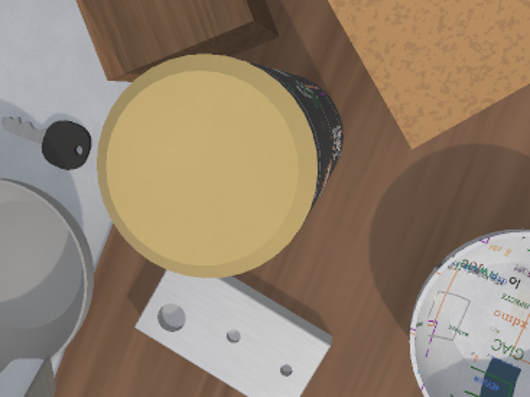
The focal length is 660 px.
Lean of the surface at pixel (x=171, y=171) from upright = 90 deg
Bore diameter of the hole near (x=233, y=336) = 6 mm
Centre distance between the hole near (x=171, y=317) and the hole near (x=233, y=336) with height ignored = 28 mm
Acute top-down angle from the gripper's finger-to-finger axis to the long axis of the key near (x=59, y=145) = 21 deg
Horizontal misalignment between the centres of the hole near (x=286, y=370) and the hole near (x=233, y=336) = 27 mm
